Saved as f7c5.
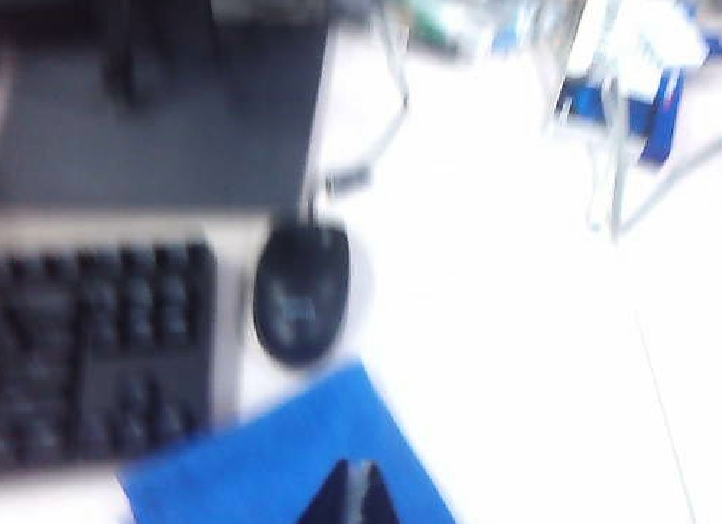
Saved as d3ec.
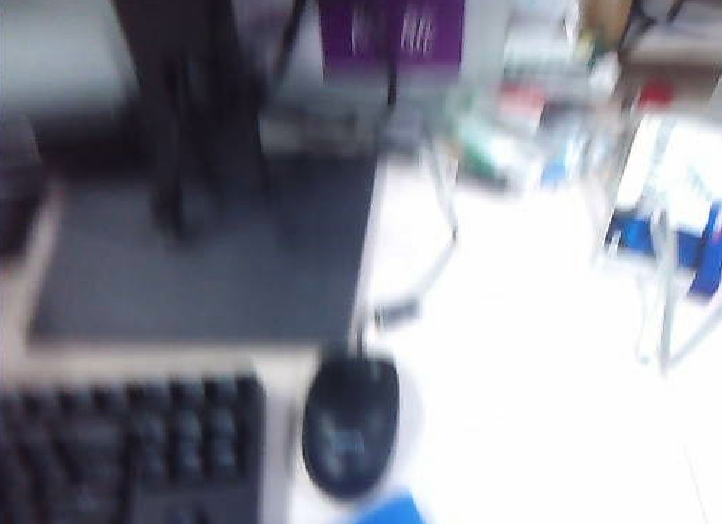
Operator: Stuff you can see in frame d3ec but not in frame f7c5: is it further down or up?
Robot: up
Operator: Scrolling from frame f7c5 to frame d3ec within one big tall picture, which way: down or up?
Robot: up
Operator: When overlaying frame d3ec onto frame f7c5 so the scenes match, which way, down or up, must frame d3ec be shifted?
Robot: up
